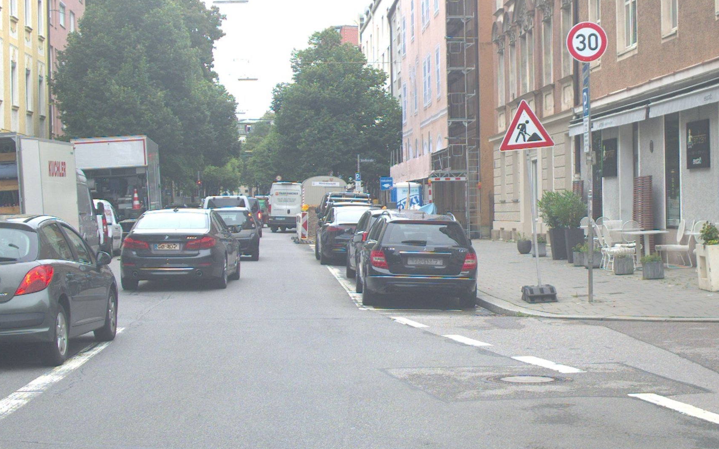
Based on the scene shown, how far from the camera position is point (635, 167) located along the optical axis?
112 ft

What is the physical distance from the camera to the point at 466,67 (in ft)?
186

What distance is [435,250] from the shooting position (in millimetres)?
21641

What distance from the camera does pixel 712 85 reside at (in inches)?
1092

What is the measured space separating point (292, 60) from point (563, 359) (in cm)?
6545

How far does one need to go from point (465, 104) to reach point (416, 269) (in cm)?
4545

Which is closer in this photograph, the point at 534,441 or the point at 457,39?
the point at 534,441

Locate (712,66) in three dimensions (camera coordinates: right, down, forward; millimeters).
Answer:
(6615, -2951, 27146)

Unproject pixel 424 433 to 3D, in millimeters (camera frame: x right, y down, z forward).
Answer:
(440, 1392, 9730)

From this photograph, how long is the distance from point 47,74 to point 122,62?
3.80 m

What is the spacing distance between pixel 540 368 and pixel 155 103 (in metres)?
53.3

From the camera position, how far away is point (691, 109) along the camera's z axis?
28272 millimetres

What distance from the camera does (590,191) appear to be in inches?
1515

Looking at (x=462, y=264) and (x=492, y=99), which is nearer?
(x=462, y=264)

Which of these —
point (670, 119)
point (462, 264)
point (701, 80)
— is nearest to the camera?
point (462, 264)

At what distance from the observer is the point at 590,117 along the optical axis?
3824 cm

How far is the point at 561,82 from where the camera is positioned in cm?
4340

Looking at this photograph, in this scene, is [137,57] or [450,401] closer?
[450,401]

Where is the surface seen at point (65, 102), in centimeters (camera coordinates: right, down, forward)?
(-1421, -585, 7002)

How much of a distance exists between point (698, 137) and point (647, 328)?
465 inches

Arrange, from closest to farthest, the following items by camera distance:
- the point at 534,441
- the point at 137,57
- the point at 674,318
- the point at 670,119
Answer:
1. the point at 534,441
2. the point at 674,318
3. the point at 670,119
4. the point at 137,57

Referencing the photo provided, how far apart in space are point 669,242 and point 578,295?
9513 millimetres

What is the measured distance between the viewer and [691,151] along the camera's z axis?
2902 centimetres
